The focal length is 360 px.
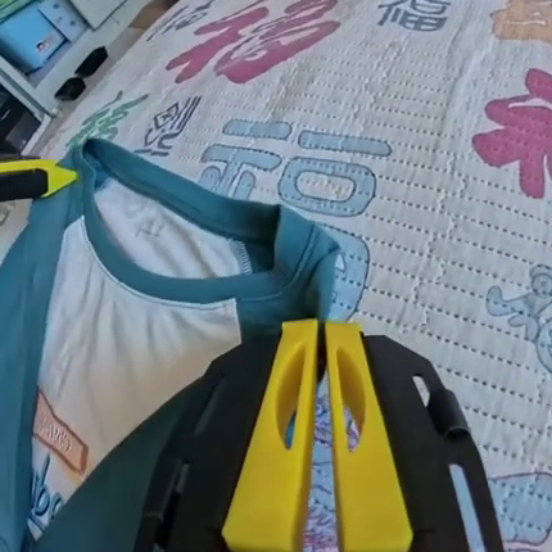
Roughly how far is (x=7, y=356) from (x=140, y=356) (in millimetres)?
143

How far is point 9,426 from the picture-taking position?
0.223 m

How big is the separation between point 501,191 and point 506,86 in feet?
0.326

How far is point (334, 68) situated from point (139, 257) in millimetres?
205

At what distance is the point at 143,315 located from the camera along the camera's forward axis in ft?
0.737

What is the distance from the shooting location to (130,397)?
204 mm

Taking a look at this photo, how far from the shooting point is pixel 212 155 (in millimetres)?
262

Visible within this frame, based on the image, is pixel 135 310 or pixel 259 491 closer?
pixel 259 491

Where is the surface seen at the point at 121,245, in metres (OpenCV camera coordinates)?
(-0.115, -0.024, 0.259)

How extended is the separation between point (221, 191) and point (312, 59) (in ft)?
0.469

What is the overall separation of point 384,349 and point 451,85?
219 mm

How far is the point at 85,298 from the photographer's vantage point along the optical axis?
0.828 feet

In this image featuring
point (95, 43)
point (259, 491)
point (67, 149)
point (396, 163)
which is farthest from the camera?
point (95, 43)

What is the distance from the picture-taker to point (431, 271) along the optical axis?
17.3 centimetres

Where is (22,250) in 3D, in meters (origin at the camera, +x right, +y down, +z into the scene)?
(-0.228, -0.029, 0.285)

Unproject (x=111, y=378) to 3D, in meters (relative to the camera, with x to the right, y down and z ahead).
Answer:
(-0.108, 0.062, 0.214)

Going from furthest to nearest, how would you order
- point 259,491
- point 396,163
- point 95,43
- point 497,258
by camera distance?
point 95,43 > point 396,163 > point 497,258 > point 259,491

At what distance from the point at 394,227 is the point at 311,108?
0.120m

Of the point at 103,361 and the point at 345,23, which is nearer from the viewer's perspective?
the point at 103,361

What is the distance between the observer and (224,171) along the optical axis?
25.1 cm

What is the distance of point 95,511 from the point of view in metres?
0.179

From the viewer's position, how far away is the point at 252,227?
0.219m

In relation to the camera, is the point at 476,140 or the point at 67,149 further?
the point at 67,149
